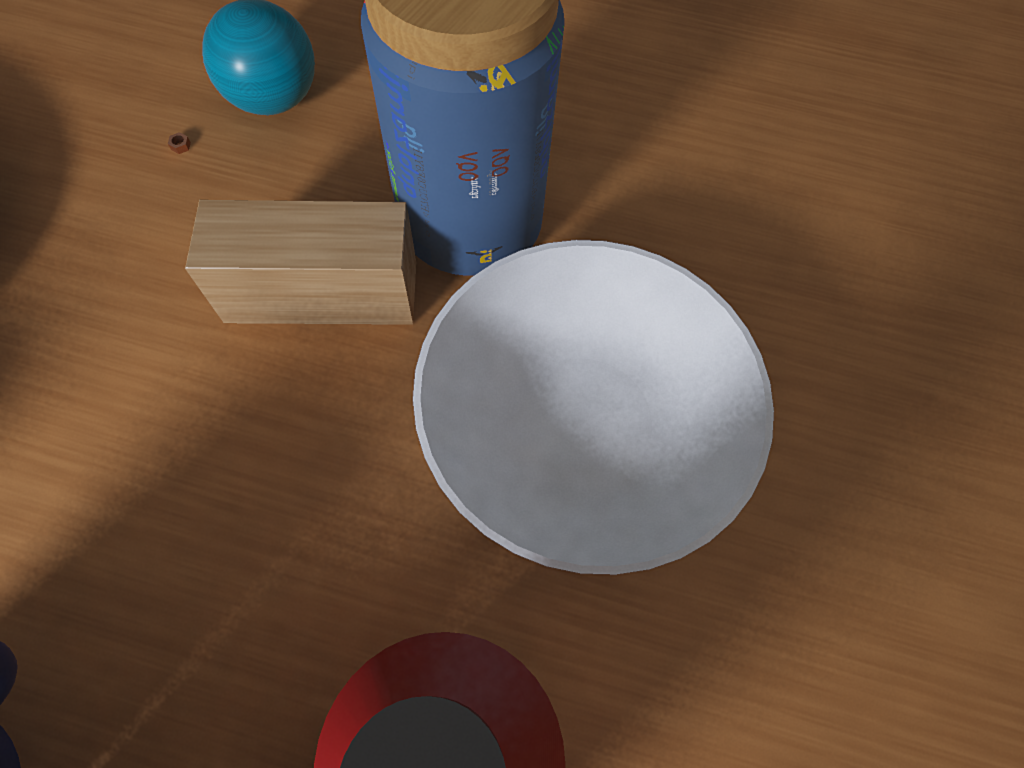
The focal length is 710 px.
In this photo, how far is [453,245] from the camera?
33.6 centimetres

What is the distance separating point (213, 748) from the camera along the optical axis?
0.277 metres

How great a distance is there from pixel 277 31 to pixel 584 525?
0.286 metres

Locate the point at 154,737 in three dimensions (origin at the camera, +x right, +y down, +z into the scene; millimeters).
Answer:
(-139, 137, 277)

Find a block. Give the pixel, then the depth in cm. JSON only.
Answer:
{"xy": [304, 261], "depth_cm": 30.8}

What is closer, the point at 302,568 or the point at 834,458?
the point at 302,568

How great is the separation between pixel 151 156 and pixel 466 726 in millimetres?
372

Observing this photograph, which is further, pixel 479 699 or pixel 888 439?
pixel 888 439

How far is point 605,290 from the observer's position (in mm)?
340

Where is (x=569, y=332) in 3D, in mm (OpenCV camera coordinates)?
(28, -25, 346)

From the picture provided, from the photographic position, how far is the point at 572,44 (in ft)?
1.421

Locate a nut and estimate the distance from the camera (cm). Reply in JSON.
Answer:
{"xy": [178, 139], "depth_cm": 39.2}

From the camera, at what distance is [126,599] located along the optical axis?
0.298 m

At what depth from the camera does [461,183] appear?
0.294 meters

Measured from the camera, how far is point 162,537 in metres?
0.308

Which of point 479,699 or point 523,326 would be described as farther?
point 523,326

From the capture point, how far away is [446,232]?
1.073 ft

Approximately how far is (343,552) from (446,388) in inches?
3.28

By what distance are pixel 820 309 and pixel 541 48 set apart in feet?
0.656
